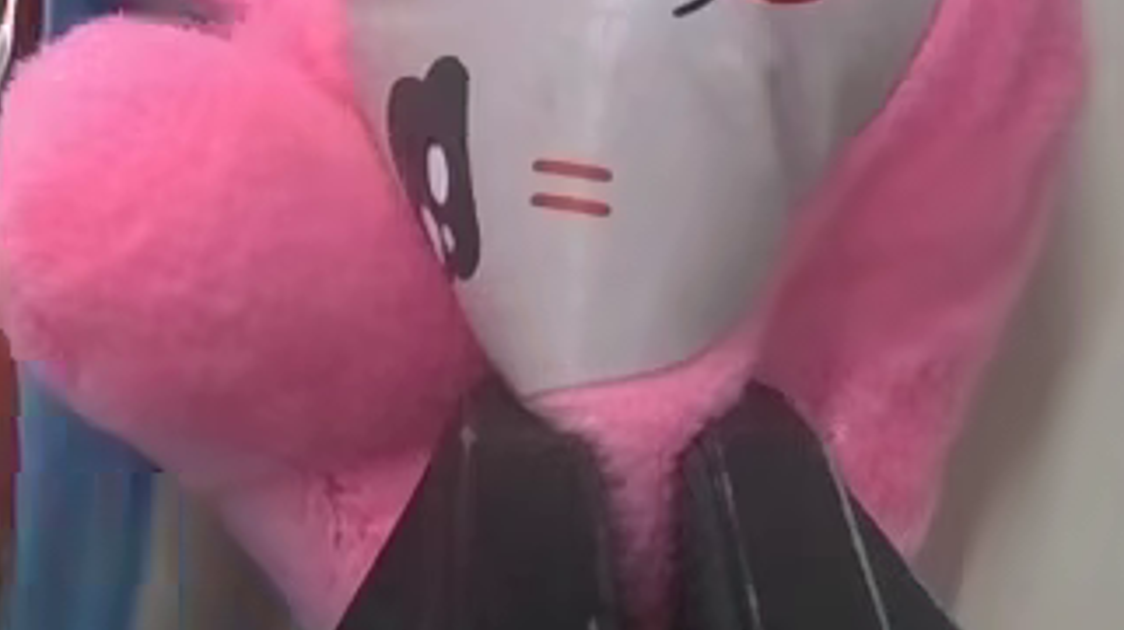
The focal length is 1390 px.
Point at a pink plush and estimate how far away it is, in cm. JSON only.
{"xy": [635, 75], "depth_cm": 8.7}
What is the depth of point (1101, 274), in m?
0.13
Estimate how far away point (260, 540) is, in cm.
10.3
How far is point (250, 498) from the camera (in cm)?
9.9
